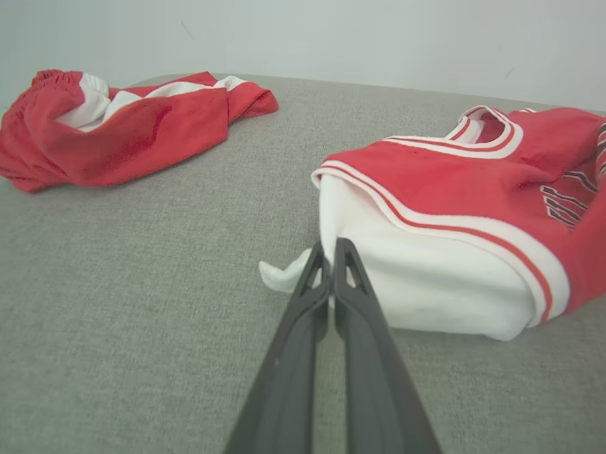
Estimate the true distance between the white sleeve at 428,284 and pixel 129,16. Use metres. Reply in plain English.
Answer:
The Euclidean distance from the white sleeve at 428,284 to pixel 129,16 measures 0.701 m.
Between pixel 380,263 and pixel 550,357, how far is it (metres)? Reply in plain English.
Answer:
Pixel 550,357 and pixel 380,263 are 0.110 m apart.
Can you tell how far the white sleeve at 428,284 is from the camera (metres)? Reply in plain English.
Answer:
The scene depth at the white sleeve at 428,284 is 0.133 m.
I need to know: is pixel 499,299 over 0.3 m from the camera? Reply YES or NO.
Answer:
NO.
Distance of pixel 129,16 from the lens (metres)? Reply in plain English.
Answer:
From where the picture was taken, pixel 129,16 is about 0.574 m away.
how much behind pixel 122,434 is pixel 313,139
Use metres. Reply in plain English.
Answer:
Measured from the camera, pixel 313,139 sits behind pixel 122,434 by 0.152 m.
